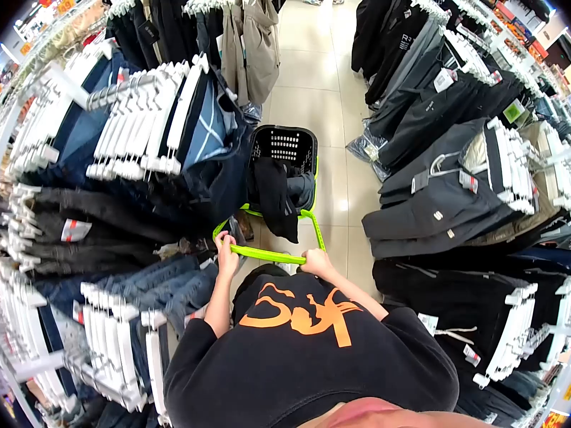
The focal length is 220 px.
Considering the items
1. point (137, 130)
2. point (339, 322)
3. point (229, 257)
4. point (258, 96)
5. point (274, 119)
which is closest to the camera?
point (339, 322)

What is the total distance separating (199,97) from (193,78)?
5.5cm

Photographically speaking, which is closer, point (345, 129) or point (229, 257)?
point (229, 257)

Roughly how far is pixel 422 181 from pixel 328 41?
2071 mm

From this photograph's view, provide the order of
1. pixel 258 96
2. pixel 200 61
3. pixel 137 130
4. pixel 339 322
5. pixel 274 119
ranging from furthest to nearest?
pixel 274 119
pixel 258 96
pixel 200 61
pixel 137 130
pixel 339 322

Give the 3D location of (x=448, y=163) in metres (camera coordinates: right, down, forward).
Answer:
(0.593, -0.192, 0.623)

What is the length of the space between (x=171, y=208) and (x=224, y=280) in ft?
0.74

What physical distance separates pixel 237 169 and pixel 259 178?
326 mm

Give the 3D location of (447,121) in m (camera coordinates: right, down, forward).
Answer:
(0.811, -0.477, 0.807)

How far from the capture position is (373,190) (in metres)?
1.45

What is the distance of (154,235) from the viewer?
60.0 centimetres

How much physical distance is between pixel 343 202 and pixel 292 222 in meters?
0.60

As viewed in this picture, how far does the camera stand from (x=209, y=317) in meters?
0.44

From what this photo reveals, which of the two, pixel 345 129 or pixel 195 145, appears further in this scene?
pixel 345 129

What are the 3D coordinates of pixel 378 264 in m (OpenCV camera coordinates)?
(0.589, 0.317, 1.278)

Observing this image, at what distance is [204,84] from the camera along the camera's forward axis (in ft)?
1.43

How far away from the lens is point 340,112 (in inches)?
64.82

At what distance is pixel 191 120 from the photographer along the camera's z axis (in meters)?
0.42

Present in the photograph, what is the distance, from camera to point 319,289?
1.569ft

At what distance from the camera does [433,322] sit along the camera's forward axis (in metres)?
0.64

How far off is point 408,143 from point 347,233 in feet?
2.44

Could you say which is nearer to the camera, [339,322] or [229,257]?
[339,322]

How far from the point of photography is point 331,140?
5.192ft
